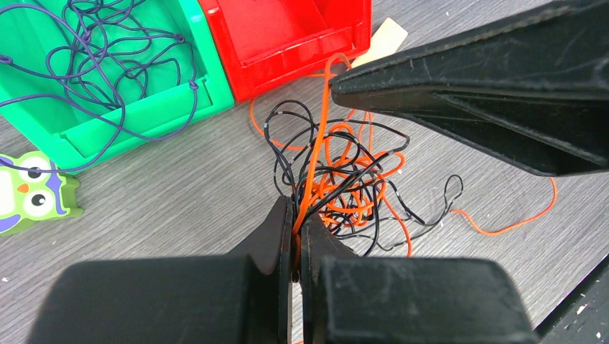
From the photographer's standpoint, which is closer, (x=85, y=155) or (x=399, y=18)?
(x=85, y=155)

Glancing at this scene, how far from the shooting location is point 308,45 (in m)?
0.228

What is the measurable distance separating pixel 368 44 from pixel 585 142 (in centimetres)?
19.7

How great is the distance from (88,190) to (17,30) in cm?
11.4

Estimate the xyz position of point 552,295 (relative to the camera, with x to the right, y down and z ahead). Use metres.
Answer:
(0.230, 0.114, 0.285)

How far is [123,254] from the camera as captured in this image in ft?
0.741

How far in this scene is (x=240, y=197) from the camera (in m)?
0.247

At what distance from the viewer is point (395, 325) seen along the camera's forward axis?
0.099 feet

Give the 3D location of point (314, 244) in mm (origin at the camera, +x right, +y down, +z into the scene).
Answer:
(3, 21, 92)

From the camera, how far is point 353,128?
0.274 m

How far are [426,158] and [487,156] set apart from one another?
0.066m

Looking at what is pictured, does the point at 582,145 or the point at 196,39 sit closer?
the point at 582,145

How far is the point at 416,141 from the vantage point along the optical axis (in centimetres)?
28.4

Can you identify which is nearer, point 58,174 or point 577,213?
point 58,174

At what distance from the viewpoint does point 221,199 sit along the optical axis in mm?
244

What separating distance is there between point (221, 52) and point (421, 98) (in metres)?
0.151

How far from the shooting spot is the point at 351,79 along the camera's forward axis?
0.334 feet
